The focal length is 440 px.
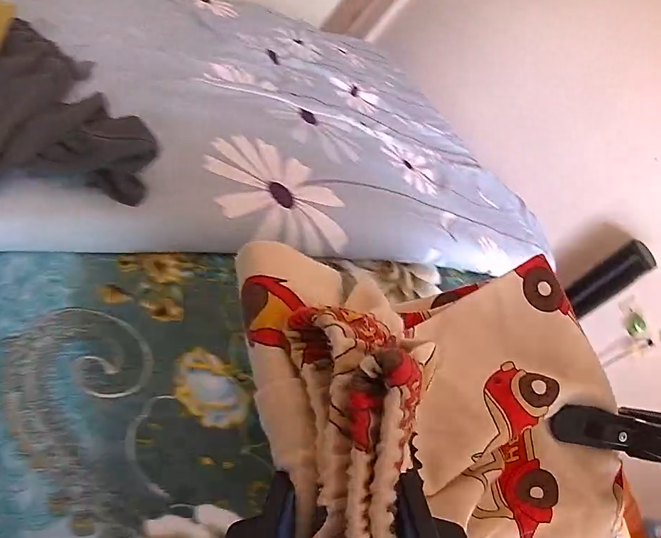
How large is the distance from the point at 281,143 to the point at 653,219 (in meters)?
1.529

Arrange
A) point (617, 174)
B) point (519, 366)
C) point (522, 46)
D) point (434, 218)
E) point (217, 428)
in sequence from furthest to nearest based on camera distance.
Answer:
point (522, 46)
point (617, 174)
point (434, 218)
point (217, 428)
point (519, 366)

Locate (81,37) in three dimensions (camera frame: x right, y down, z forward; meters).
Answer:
(-0.410, -0.420, 0.582)

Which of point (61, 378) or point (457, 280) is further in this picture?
point (457, 280)

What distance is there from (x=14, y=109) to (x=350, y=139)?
0.547 m

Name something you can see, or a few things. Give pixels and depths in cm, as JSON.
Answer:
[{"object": "grey garment", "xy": [63, 132], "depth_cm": 37.7}, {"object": "pale blue daisy quilt", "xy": [305, 103], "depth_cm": 77.4}]

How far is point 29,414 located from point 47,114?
11.79 inches

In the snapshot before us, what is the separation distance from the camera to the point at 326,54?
112.1 centimetres

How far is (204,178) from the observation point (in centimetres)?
49.1

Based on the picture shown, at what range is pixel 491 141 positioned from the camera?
189.3cm

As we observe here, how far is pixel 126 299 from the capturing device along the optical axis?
39.5 cm

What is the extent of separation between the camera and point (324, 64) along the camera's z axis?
3.405 ft

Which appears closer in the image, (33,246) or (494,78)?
(33,246)

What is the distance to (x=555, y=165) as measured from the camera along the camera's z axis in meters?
1.683

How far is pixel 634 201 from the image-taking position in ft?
4.718

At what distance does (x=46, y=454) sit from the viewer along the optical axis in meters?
0.265

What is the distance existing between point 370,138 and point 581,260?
129.8cm

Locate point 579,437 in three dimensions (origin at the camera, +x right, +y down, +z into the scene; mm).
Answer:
(101, 63, 145)
